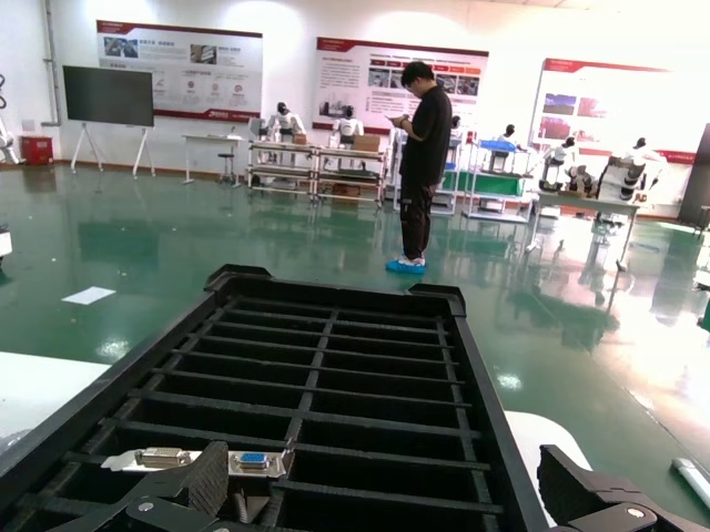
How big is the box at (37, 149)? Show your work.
True size ≈ 40.5 cm
Edges: (37, 136), (37, 164)
Size in pixels = 164 - 136 = 28 px
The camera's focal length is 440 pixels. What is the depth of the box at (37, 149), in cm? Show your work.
Depth = focal length * true size / size in pixels = 440 * 40.5 / 28 = 636.4 cm
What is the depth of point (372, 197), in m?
6.28
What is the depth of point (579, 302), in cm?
338.3
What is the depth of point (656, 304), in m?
3.48
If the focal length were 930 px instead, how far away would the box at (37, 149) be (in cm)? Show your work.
Depth = focal length * true size / size in pixels = 930 * 40.5 / 28 = 1345.2 cm
